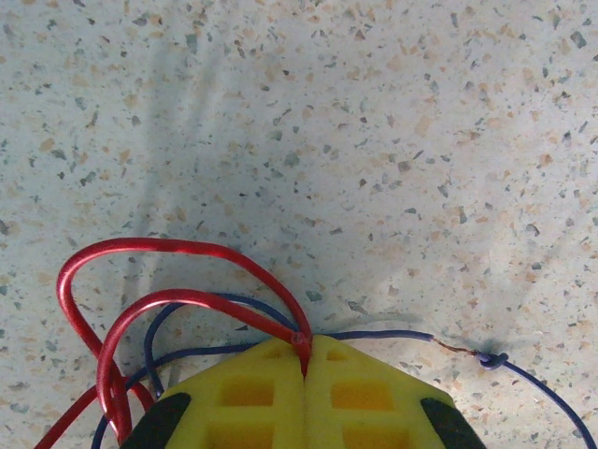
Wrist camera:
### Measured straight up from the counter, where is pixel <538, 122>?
Approximately 0.0 centimeters

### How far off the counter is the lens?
Approximately 9.1 centimeters

